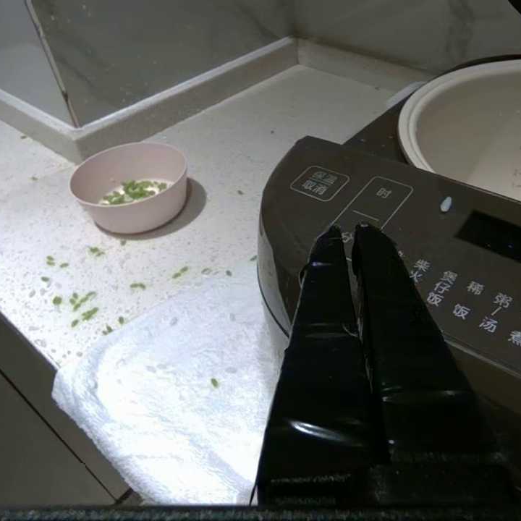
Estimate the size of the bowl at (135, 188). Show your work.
Actual span ~ 12.3 cm
Endpoints: (69, 188), (187, 188)
Span in the image = 187 - 69 = 118 px
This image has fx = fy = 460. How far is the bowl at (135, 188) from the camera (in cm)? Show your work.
Depth = focal length * actual span / span in the image = 460 * 12.3 / 118 = 47.9 cm
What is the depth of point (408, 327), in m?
0.10
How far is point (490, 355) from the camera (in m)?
0.14
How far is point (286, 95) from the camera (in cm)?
71.6
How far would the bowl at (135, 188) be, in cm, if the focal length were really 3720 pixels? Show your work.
Depth = focal length * actual span / span in the image = 3720 * 12.3 / 118 = 387.8 cm
